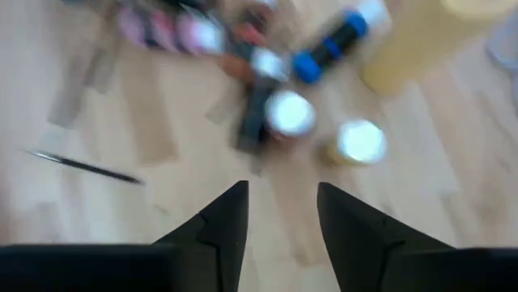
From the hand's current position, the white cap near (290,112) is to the right.
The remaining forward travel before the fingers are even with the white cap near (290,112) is 8.0 centimeters.
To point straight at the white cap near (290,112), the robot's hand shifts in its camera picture up.
